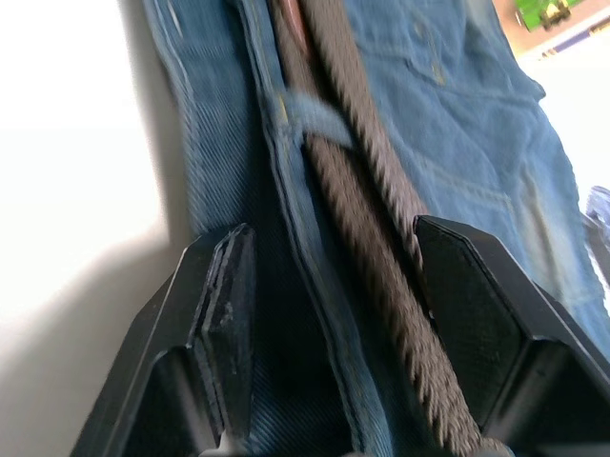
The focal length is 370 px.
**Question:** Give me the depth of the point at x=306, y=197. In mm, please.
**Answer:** About 96 millimetres.

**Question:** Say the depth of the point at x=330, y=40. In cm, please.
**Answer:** About 11.3 centimetres.

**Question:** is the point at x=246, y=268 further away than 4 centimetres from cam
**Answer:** Yep.

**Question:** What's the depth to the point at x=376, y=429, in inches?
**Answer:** About 3.1 inches.

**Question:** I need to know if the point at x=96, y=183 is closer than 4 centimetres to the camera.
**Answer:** Nope.

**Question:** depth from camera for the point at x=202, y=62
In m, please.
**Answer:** About 0.101 metres.

